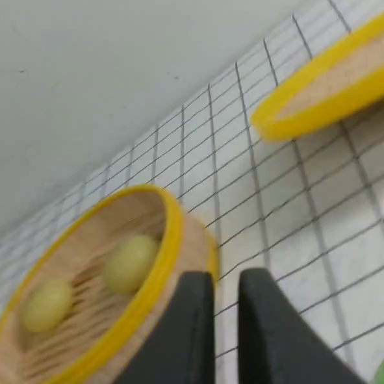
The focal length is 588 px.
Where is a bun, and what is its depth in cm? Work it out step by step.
Pixel: (48, 303)
Edge pixels: (25, 328), (69, 284)
Size in the image = √((69 − 25)² + (328 − 284)²) = 62 px
True size ≈ 5.7 cm
Distance = focal length × true size ÷ size in the image = 588 × 5.7 ÷ 62 = 54.1 cm
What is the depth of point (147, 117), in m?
0.854
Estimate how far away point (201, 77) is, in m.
0.821
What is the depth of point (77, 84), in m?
0.815
